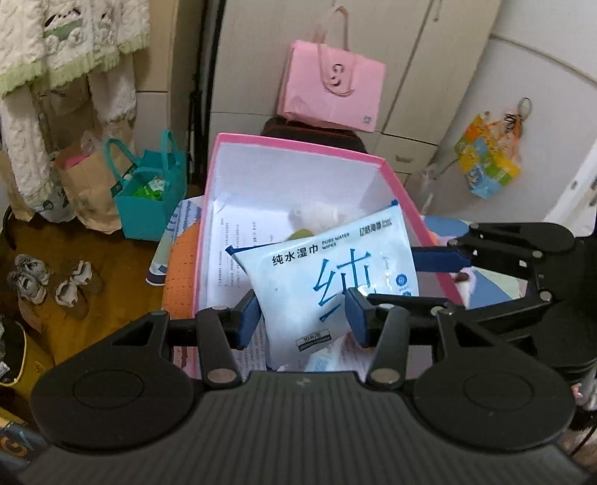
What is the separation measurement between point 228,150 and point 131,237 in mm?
744

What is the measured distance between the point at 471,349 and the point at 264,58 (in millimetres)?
952

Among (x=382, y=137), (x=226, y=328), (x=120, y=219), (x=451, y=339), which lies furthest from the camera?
(x=382, y=137)

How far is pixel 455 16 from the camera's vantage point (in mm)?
715

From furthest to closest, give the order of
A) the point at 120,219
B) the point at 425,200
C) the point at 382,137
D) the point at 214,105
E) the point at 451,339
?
the point at 425,200, the point at 382,137, the point at 214,105, the point at 120,219, the point at 451,339

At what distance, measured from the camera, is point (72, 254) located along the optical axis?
886 mm

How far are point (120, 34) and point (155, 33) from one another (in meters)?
0.194

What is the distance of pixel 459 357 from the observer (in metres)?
0.062

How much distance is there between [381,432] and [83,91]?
123.4 cm

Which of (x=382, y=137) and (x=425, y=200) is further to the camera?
(x=425, y=200)

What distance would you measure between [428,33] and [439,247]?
40.90 inches

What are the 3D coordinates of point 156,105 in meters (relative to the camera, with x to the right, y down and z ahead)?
(-0.573, -0.492, 0.915)

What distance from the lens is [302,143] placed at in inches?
12.01

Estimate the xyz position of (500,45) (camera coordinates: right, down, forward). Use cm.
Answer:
(85.6, -79.2, 75.9)

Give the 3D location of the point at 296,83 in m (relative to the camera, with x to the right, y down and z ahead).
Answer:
(-0.017, -0.448, 0.770)

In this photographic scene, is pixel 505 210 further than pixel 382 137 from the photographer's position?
No

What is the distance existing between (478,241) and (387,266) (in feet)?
0.221

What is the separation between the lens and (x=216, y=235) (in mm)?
319

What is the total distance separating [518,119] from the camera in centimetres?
71.4

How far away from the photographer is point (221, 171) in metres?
0.313

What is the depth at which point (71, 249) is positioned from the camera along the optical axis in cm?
89.7

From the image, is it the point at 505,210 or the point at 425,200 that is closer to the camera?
the point at 505,210

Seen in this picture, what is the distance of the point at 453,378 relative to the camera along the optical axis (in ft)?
0.173
